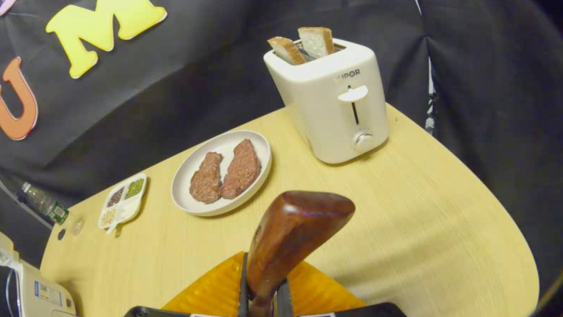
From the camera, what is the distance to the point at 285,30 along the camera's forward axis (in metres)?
0.54

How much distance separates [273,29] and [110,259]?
0.74 m

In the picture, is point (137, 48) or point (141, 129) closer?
point (137, 48)

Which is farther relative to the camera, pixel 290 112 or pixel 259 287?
pixel 290 112

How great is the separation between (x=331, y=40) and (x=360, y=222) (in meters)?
0.28

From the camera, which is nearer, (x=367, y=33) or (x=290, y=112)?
(x=290, y=112)

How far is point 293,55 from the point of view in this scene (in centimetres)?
28.5

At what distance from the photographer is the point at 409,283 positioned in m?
0.17

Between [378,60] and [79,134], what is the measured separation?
99.9cm

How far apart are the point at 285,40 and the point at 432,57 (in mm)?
679

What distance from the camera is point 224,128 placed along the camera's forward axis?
2.229 feet

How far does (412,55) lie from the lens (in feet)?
2.05

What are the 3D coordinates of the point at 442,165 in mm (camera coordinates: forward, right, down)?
(254, 219, 9)

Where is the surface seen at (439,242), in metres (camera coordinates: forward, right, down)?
(0.186, 0.173, 0.097)

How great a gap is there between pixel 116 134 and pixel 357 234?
710mm

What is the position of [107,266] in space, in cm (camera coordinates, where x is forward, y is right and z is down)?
(30.4, -33.5, 24.3)

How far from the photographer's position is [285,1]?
0.49 meters

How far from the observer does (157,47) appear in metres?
0.48

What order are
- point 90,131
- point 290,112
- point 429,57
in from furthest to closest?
point 429,57, point 90,131, point 290,112

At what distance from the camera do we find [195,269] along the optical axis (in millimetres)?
266

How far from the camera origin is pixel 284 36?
0.55 meters

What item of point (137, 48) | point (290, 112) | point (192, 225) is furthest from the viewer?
point (137, 48)
